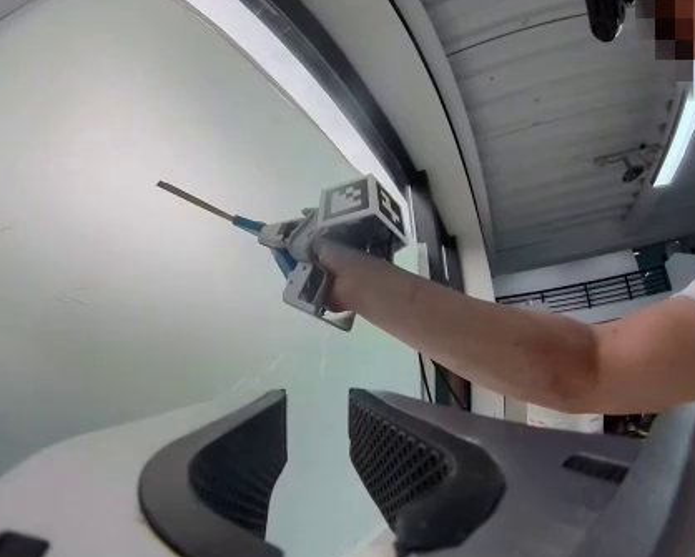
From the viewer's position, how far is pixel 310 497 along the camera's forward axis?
0.422m

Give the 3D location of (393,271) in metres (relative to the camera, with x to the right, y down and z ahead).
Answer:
(0.046, -0.007, 0.250)

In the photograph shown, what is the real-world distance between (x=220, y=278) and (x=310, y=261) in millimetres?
180

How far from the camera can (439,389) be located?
113.2cm

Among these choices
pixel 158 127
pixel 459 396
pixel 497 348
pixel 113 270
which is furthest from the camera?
pixel 459 396

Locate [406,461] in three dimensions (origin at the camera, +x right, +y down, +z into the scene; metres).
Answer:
(0.020, 0.057, 0.069)

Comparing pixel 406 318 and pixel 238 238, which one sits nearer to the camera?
pixel 406 318

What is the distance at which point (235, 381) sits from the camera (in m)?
0.344

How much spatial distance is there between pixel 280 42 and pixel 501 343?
115.8cm

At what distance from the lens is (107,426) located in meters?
0.176

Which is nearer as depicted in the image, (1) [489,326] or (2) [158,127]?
(1) [489,326]

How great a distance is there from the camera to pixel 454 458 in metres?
0.055

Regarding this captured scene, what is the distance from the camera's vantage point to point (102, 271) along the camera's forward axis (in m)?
0.210

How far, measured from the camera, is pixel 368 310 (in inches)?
9.91

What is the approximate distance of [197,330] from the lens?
0.307 meters

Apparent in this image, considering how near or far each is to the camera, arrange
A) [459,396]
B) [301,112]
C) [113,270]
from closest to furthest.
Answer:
[113,270] < [301,112] < [459,396]

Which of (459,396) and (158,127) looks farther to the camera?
(459,396)

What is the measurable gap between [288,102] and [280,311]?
568 millimetres

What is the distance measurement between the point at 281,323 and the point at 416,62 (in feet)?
4.155

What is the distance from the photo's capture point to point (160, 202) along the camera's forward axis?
0.283m

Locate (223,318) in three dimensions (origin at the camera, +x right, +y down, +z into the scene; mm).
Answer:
(-185, 62, 347)

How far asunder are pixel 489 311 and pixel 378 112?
52.33 inches

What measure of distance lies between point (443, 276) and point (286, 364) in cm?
108.8
